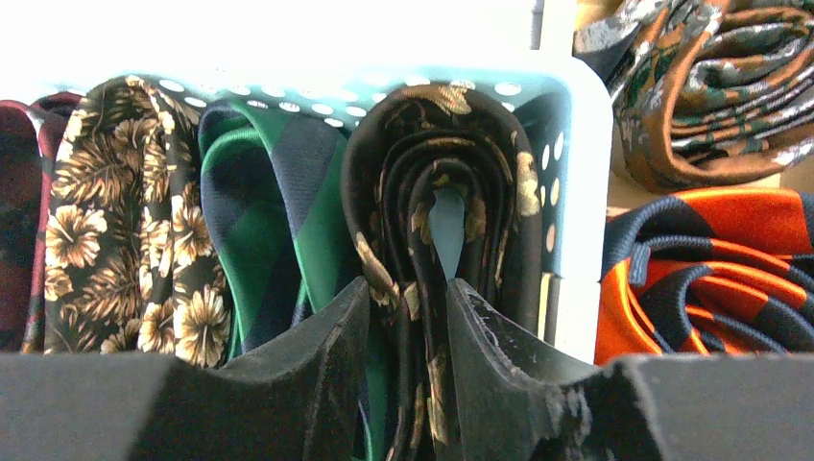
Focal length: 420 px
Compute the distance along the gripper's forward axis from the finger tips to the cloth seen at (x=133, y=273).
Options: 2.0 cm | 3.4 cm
2.0 cm
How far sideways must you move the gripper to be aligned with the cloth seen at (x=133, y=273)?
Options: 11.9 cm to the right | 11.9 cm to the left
11.9 cm to the left
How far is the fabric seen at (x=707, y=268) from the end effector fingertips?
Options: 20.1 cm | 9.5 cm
9.5 cm
